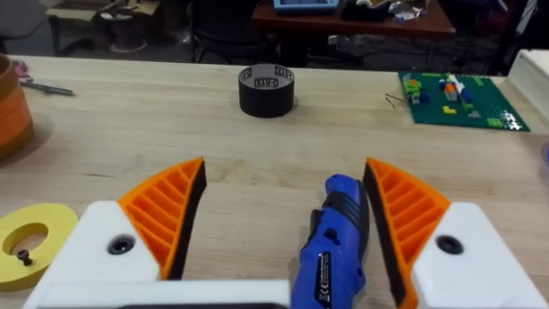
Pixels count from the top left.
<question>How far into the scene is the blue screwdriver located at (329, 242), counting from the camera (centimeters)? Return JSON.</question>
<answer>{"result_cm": 29.8}</answer>
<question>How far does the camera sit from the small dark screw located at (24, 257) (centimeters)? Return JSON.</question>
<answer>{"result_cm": 29.6}</answer>
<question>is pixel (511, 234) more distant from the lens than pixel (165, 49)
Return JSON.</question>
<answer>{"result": false}</answer>
